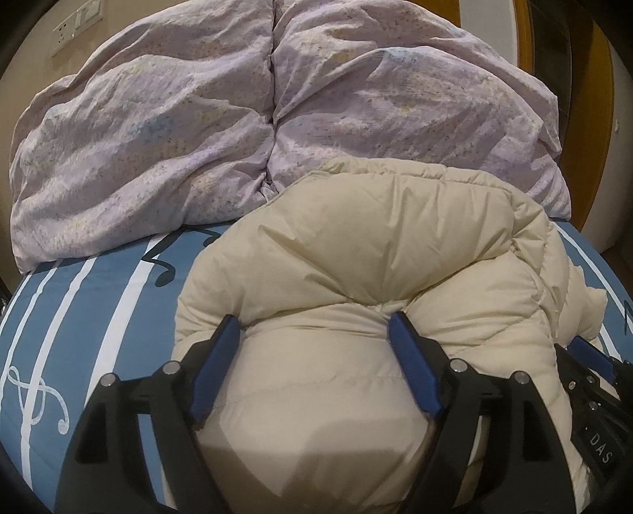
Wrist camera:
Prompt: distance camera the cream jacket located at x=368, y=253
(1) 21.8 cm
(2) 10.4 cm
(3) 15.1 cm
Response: 2

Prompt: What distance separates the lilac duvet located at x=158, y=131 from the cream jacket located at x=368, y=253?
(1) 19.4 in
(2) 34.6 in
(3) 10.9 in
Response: 3

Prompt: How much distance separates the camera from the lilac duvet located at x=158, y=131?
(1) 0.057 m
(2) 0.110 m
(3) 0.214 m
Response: 3

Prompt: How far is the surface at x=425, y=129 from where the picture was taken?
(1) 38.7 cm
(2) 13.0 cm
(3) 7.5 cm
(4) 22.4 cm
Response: 4

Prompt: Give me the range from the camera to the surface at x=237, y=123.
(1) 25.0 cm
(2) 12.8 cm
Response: 1

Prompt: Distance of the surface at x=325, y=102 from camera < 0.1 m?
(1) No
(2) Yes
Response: 1

